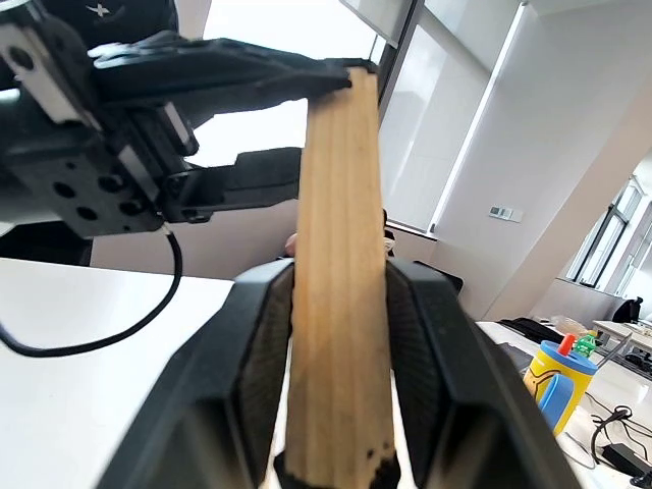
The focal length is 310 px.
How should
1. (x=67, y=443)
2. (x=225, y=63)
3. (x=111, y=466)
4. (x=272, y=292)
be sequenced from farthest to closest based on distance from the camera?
1. (x=67, y=443)
2. (x=225, y=63)
3. (x=272, y=292)
4. (x=111, y=466)

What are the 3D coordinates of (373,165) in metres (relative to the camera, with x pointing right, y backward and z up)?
(0.014, -0.104, 0.031)

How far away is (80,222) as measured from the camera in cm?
13.0

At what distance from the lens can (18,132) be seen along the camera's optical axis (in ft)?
0.360

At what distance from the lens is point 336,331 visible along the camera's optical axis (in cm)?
8.2

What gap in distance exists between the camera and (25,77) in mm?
97

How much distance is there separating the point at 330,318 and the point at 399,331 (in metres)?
0.019

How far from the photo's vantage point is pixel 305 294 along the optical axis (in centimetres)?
8.6

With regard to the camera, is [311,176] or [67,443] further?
[67,443]

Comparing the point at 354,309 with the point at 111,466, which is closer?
the point at 111,466

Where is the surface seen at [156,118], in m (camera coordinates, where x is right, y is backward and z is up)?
(-0.071, -0.125, 0.056)

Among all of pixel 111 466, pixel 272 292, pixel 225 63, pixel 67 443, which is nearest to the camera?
pixel 111 466

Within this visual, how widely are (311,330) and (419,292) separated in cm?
3.0

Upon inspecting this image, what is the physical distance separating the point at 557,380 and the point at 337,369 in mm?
555

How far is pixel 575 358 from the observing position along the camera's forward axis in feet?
1.724

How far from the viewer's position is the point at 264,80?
0.339 feet

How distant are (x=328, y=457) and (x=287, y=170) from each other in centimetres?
10.0

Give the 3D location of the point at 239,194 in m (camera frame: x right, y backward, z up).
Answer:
(-0.039, -0.130, 0.027)

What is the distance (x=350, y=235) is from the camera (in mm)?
93

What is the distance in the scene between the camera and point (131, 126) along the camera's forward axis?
12.2 cm

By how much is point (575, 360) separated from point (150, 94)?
0.646 metres

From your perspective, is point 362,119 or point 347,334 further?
point 362,119

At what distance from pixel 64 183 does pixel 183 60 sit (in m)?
0.068
